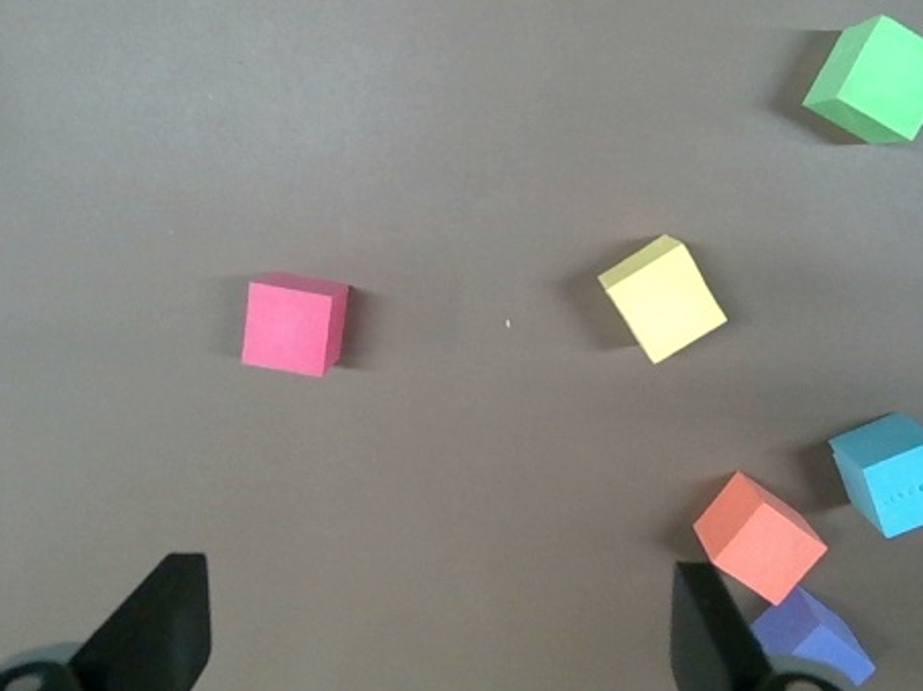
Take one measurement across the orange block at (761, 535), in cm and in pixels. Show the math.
Actual span ~ 6.5 cm
Edge pixels: (732, 573), (786, 504)
Span in pixels = sqrt((786 - 732)**2 + (573 - 504)**2) = 88 px
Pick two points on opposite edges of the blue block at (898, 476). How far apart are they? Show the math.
Actual span ~ 8.0 cm
Edge pixels: (876, 422), (918, 526)
Span in pixels = sqrt((918 - 876)**2 + (526 - 422)**2) = 112 px
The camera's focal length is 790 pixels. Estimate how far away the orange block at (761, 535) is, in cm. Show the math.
Depth = focal length * actual span / span in pixels = 790 * 6.5 / 88 = 58.4 cm
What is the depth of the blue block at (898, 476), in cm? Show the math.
Depth = focal length * actual span / span in pixels = 790 * 8.0 / 112 = 56.4 cm
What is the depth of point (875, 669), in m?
0.655
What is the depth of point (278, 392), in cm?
62.4
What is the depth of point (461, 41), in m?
0.575
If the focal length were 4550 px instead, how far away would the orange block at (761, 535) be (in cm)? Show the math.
Depth = focal length * actual span / span in pixels = 4550 * 6.5 / 88 = 336.1 cm
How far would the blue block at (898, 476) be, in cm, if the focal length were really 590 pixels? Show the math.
Depth = focal length * actual span / span in pixels = 590 * 8.0 / 112 = 42.1 cm
